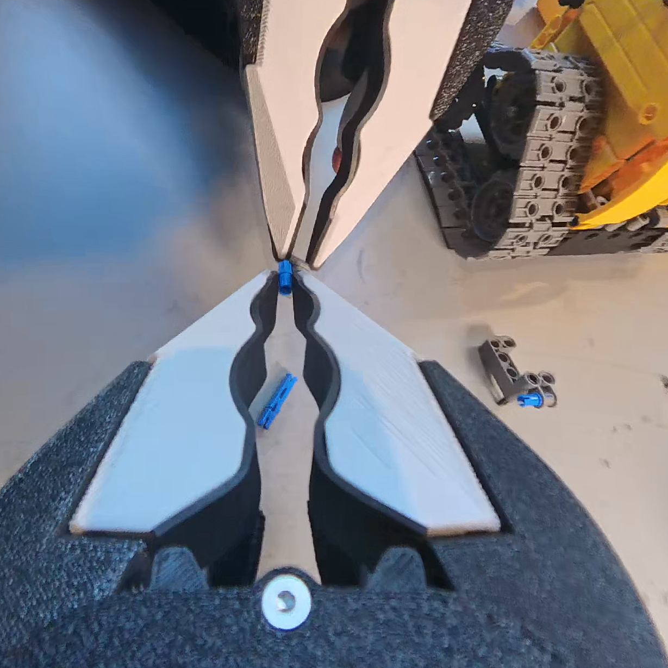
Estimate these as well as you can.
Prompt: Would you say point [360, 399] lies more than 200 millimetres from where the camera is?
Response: No

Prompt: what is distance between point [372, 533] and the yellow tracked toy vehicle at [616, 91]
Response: Roughly 213 millimetres

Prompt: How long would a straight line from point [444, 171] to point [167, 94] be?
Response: Roughly 153 millimetres

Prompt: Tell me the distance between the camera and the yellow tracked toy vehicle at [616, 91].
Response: Roughly 194 millimetres

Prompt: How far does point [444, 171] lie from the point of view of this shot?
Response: Roughly 250 millimetres

